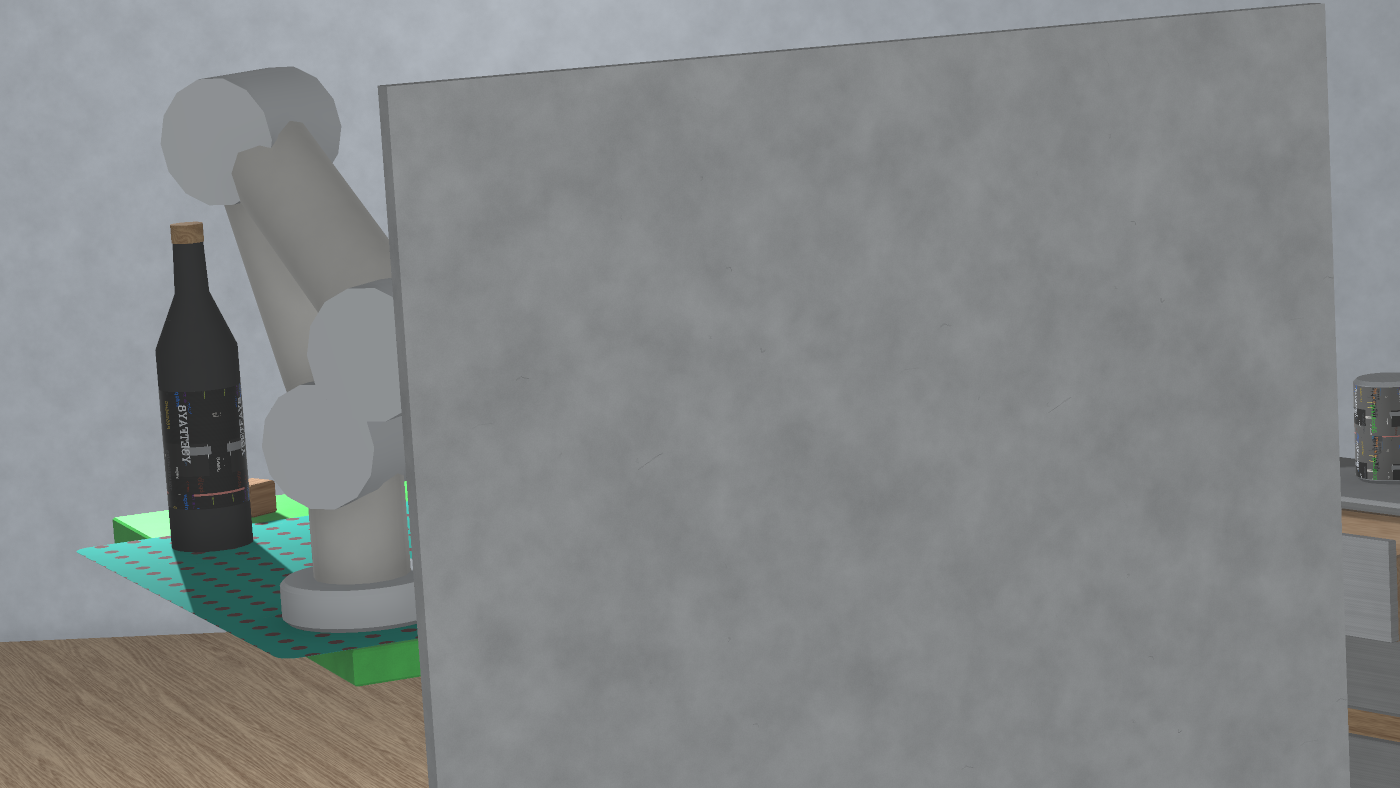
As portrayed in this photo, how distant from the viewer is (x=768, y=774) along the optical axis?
9.246 feet

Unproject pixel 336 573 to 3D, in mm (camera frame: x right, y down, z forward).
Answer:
(-300, 148, 2978)

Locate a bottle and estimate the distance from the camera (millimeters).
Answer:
[201, 410], 3314 millimeters

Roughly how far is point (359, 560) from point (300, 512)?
544 mm

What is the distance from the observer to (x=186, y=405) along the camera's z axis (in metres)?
3.31

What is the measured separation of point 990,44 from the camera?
111.15 inches

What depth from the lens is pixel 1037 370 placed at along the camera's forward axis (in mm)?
2875

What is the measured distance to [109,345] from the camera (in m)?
6.04

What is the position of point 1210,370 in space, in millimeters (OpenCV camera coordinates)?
(416, -19, 2943)

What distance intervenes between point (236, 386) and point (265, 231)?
46.0 centimetres

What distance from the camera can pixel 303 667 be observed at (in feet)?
19.07

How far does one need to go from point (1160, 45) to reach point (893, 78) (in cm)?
24.1

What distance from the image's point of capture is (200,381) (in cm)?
331.0

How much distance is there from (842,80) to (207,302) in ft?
2.63

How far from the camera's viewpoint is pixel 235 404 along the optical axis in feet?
10.94

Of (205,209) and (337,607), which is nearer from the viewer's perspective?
(337,607)

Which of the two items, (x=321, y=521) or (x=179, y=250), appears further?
(x=179, y=250)
